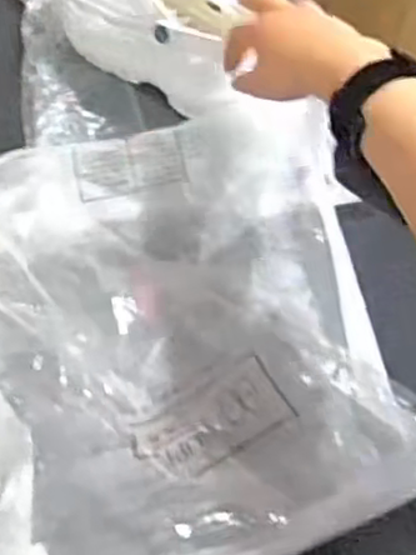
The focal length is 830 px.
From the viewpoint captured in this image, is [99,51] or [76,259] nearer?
[76,259]

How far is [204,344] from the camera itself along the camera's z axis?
1.904 feet

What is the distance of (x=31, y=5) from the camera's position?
2.553 ft

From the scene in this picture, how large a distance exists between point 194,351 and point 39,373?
107 mm

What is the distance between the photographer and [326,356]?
570mm

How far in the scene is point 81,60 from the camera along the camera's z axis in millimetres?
748

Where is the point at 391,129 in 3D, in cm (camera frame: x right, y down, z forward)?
(9.6, -7.8, 43.0)

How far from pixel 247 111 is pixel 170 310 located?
182 mm

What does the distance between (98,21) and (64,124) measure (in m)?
0.097

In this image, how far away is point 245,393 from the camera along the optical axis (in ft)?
1.730

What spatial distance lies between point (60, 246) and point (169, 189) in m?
0.091

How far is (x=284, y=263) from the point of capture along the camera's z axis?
2.030 feet

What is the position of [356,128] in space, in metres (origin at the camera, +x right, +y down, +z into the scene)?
(0.084, -0.085, 0.465)

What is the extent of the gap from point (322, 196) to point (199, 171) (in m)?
0.102

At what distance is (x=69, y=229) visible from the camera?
0.623m

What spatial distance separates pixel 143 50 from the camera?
694mm

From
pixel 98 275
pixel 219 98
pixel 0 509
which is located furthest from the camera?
pixel 219 98

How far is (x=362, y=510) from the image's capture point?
0.509 m

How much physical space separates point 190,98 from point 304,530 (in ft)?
1.170

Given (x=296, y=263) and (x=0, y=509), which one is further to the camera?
(x=296, y=263)

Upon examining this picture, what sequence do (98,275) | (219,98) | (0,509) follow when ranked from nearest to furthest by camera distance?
1. (0,509)
2. (98,275)
3. (219,98)

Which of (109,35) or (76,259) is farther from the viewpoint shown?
(109,35)

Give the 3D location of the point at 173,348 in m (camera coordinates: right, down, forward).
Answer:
(-0.024, 0.048, 0.576)
